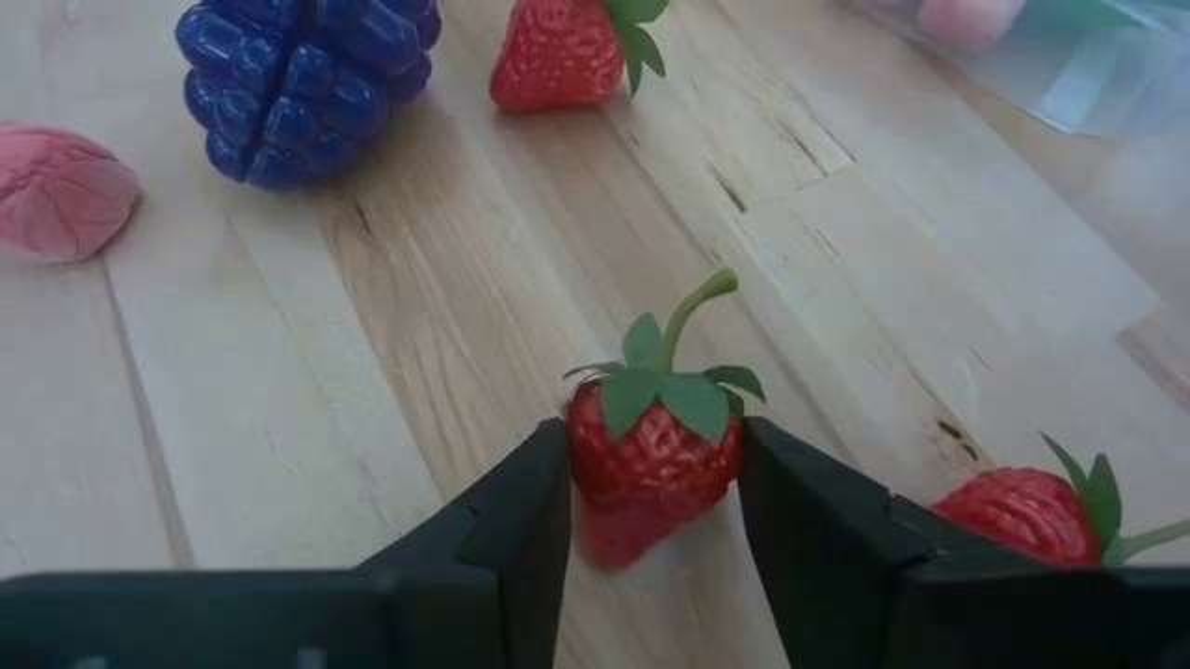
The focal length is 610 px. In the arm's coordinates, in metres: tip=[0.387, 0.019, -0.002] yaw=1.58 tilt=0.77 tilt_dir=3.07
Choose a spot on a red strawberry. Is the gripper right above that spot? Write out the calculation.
Red strawberry: at (1047, 513)
Spot straight below the gripper: (654, 441)
Gap right in the image ≈ 0.063 m
Gap up in the image ≈ -0.014 m
Image right, in the arm's axes = (cos(yaw), sin(yaw)) = (cos(1.58), sin(1.58)) = (-0.009, 1.000)
Image up, in the arm's axes = (-sin(yaw), cos(yaw)) = (-1.000, -0.009)
Move = gap right · image right + gap up · image up = 0.063 · (-0.009, 1.000) + (-0.014) · (-1.000, -0.009) = (0.013, 0.063) m
New position = tip + move = (0.387, 0.019) + (0.013, 0.063) = (0.400, 0.082) m
Distance to move = √(0.013² + 0.063²) = 0.064 m
Lined up (within 0.02 m)? 0.064 ≥ 0.02, so no
